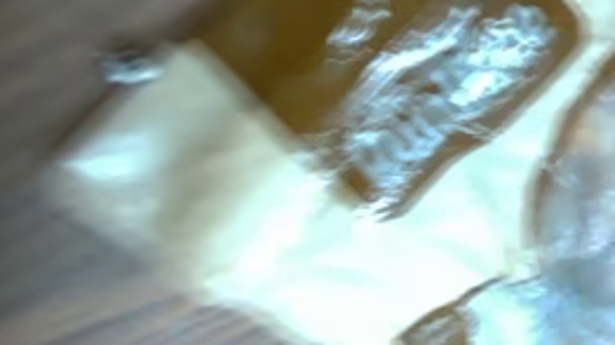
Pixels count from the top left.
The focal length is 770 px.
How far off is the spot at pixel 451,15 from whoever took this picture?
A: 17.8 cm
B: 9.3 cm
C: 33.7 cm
A
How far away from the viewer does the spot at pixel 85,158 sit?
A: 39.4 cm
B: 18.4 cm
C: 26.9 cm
B
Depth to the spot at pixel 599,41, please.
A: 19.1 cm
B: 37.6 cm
A
